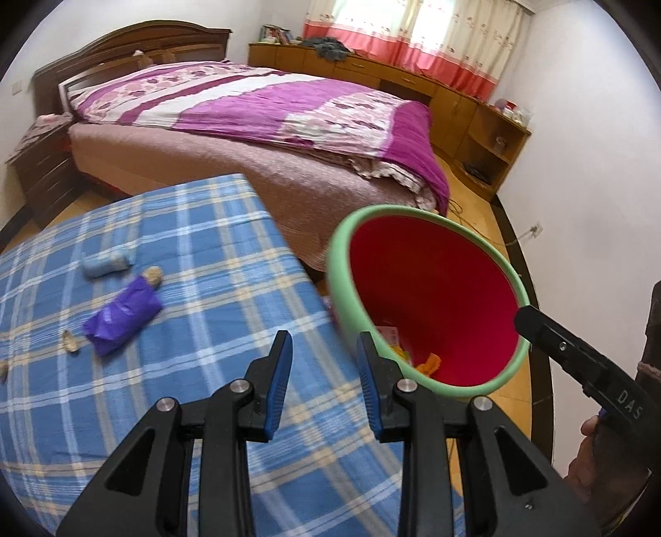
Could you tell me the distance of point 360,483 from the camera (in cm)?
13.4

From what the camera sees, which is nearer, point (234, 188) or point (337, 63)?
point (234, 188)

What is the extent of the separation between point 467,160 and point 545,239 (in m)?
1.380

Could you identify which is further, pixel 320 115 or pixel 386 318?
pixel 320 115

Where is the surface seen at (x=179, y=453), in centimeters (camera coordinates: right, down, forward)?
(-4.5, 5.4, 5.2)

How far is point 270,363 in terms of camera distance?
93mm

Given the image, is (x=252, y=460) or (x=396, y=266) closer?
(x=252, y=460)

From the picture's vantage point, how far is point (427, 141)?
31.89 inches

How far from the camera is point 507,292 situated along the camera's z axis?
0.266m

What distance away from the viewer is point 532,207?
1.259m

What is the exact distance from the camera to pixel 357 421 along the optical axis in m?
0.165

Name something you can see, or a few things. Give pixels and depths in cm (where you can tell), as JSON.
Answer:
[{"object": "wooden cabinet run", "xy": [413, 78], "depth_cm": 198.8}, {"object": "small peel scrap", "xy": [70, 343]}, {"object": "purple wrapper", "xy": [122, 316], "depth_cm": 15.1}, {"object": "blue plaid cloth", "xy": [173, 256], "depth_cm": 22.5}, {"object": "purple floral quilt", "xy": [264, 103]}]

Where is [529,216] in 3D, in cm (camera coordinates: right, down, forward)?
(135.5, -38.2, 128.5)

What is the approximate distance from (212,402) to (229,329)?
0.131m

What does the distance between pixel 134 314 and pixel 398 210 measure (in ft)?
1.000

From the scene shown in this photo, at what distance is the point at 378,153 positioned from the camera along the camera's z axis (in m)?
0.563

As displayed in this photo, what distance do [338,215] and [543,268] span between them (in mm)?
1256

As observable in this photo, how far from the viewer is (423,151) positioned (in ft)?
2.015
